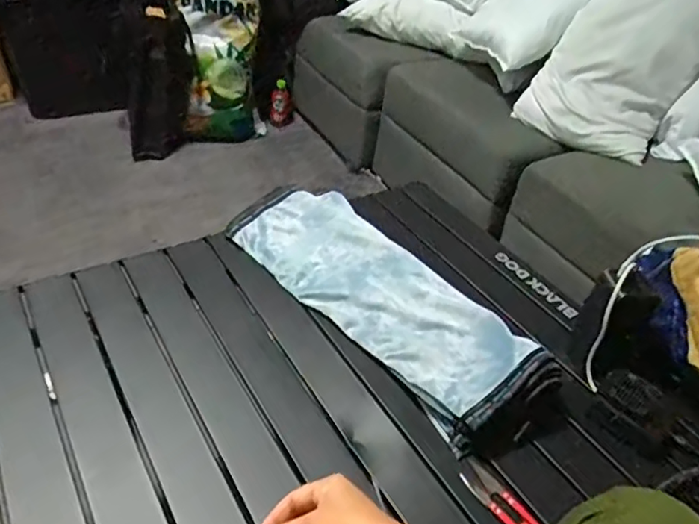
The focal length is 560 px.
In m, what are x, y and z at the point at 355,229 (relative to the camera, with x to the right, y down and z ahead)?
(0.008, -0.047, 0.793)

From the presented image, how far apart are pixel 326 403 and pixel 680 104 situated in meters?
1.16

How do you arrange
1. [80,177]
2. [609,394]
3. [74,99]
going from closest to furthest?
[609,394] → [80,177] → [74,99]

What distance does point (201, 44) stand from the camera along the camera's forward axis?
167.7 centimetres

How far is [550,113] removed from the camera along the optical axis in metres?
1.26

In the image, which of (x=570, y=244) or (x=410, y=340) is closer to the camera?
(x=410, y=340)

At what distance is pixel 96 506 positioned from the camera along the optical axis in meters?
0.51

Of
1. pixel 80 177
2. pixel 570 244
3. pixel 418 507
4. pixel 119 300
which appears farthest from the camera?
pixel 80 177

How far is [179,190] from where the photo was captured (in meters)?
1.76

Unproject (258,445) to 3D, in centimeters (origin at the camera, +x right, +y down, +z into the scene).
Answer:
(-9.0, 18.4, 57.0)

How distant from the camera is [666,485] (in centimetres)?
59.5

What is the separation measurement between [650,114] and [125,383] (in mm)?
1203

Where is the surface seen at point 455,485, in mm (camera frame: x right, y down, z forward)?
(106, 221, 560)

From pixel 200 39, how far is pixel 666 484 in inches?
63.39

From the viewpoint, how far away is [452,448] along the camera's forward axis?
1.929 feet

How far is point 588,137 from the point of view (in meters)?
1.23

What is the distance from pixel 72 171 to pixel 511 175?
123.9cm

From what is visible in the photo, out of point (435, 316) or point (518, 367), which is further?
point (435, 316)

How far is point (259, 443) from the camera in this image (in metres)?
0.57

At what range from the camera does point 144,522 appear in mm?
503

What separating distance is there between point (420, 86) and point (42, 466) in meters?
1.20

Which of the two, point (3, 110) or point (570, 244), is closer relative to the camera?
point (570, 244)

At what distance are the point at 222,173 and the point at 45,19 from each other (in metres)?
0.73
